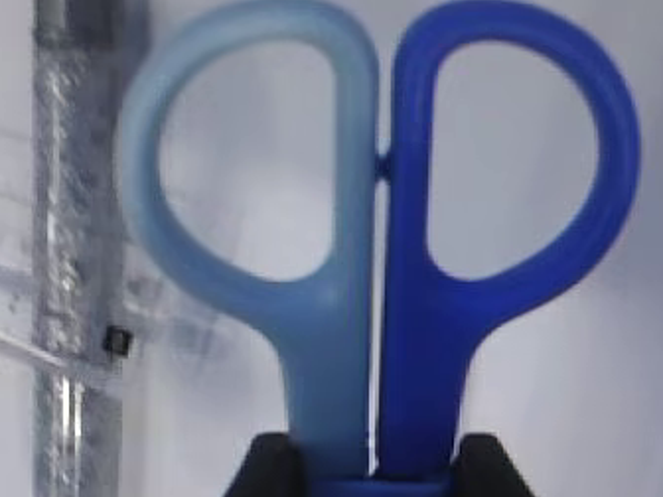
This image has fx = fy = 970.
Which is the closer of the two, the point at (x=62, y=338) or the point at (x=470, y=312)?
That's the point at (x=470, y=312).
If I'm looking through this camera, how far away is the point at (x=484, y=221)?
It's 17.9cm away.
How much more distant from the viewpoint is the point at (x=573, y=436) than the point at (x=632, y=192)?
Close to 8.2cm.
is the point at (x=265, y=54) closer than 10cm to the camera
Yes or no?
No.
how far away is the point at (x=77, y=265) from the camera in this shot
It's roughly 18.1cm from the lens.
